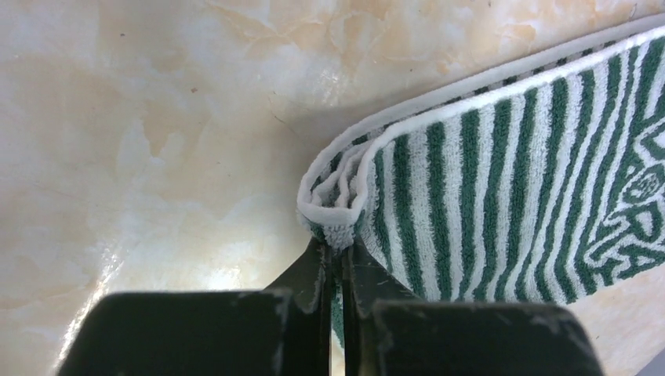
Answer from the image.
Depth of the spot at pixel (565, 207) from the viewer? Measure in millimetres.
210
depth of the spot at pixel (194, 169)
Measure in millimetres.
130
Distance of the spot at pixel (376, 150) from the lens? Measure in millimetres.
148
Find which of the spot at pixel (132, 265) and the spot at pixel (423, 218) lies farther from the camera.
spot at pixel (423, 218)
Let me know whether the spot at pixel (189, 73) is farther from the camera than 80 millimetres.
yes
